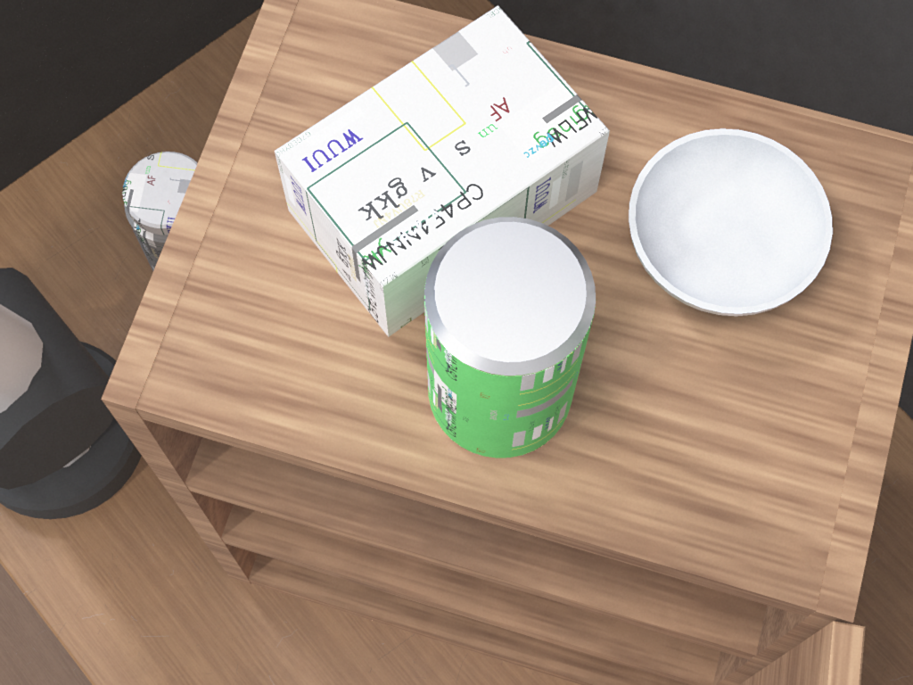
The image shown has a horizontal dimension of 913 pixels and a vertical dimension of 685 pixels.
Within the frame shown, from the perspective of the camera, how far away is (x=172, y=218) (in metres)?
0.997

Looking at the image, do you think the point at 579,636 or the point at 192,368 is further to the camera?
the point at 579,636

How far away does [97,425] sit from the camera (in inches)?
38.80

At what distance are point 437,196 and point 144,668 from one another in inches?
21.30

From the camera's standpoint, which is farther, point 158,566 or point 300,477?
point 158,566

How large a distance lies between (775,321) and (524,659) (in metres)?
0.424

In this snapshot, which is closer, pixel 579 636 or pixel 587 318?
pixel 587 318

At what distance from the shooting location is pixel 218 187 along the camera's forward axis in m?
0.703

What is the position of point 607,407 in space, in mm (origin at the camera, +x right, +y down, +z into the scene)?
(69, 30, 665)

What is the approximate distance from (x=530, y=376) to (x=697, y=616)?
272 millimetres

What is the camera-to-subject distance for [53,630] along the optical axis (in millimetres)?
1042

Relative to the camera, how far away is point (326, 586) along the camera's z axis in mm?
1037

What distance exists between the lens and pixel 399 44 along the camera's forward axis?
73.2 centimetres

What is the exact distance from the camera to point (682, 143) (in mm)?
684

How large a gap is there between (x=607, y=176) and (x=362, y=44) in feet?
0.466

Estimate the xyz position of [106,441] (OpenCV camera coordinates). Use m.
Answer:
(-0.255, 0.072, 1.054)

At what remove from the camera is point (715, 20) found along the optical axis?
1.160 m
